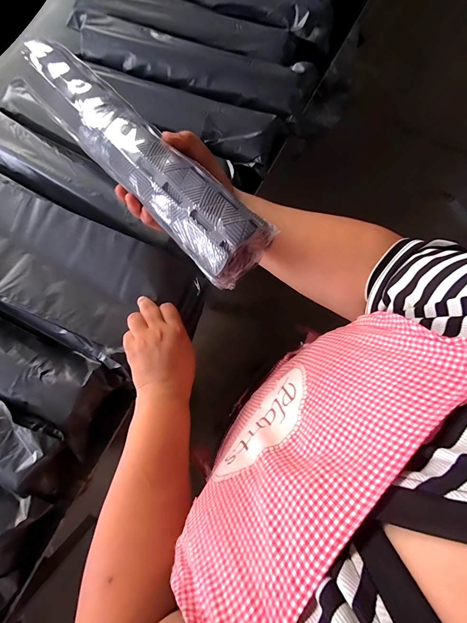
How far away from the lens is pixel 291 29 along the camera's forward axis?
533mm

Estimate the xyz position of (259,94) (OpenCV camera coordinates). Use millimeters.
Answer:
(44, -361, 498)

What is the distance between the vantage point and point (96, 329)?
1.351 feet

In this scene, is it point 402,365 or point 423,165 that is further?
point 423,165

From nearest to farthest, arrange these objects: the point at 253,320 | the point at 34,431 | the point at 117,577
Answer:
the point at 117,577 → the point at 34,431 → the point at 253,320

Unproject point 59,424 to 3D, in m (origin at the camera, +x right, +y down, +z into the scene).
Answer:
(-0.236, 0.154, 0.407)

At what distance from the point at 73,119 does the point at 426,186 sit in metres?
1.49

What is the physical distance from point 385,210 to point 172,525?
164.6cm

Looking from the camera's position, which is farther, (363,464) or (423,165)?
(423,165)

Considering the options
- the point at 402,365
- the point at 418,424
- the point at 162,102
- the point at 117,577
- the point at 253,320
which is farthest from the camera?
the point at 253,320

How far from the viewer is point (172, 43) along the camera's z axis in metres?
0.50

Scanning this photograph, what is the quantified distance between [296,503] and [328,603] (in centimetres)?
4.8

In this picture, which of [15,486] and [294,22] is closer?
[15,486]

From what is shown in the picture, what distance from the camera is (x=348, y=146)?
1.37m

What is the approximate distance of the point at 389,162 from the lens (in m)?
1.38

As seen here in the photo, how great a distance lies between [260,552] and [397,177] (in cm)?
161.4

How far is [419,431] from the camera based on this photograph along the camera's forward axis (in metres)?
0.17

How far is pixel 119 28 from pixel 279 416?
67.8cm

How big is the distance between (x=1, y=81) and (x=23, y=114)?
18.8 cm

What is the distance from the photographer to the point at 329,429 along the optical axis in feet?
0.72

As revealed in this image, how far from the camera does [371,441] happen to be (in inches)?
7.57

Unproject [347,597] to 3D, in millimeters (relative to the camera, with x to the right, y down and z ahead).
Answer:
(56, 140, 147)

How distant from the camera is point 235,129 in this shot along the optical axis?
49.4 centimetres
